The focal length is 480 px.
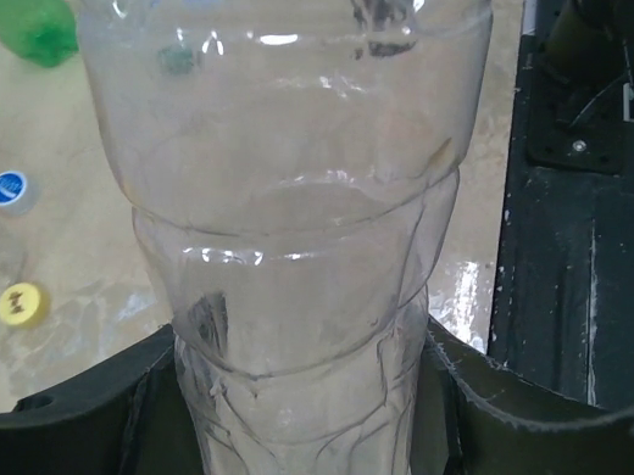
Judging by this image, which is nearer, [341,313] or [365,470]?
[341,313]

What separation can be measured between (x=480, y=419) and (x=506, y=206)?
1.008 feet

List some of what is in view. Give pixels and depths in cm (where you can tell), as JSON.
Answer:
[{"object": "yellow cap", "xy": [22, 303], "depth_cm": 32.5}, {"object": "clear bottle", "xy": [292, 239]}]

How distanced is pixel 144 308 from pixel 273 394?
0.280 meters

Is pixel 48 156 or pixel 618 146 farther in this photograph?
pixel 48 156

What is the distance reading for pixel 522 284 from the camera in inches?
12.51

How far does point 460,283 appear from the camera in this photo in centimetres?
32.4

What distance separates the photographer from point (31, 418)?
0.211 feet

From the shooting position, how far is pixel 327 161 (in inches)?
2.37

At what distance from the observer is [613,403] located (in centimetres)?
28.2

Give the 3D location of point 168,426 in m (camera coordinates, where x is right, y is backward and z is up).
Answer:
(-0.030, -0.096, -0.038)

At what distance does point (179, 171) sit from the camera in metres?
0.061

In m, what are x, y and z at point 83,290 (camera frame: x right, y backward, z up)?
(-0.163, -0.337, -0.037)

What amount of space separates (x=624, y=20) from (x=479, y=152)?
0.124m

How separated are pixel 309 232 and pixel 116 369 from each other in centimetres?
5.4

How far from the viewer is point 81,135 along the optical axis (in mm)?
386

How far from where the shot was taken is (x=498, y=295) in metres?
0.317
